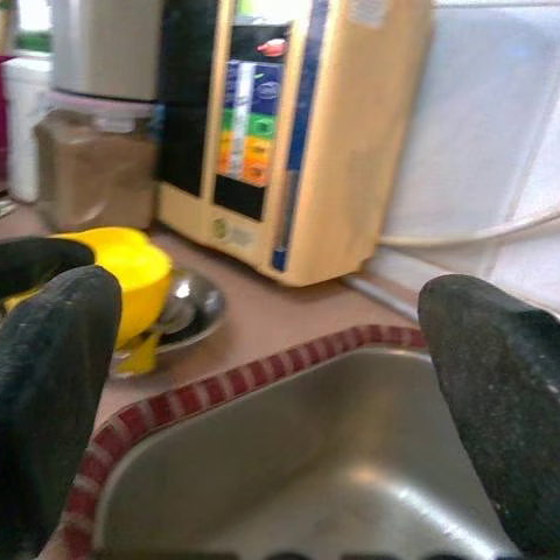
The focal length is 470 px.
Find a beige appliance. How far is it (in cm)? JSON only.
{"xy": [314, 140], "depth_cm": 36.2}
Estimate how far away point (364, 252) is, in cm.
46.9
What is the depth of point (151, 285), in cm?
29.3
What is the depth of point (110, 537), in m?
0.222
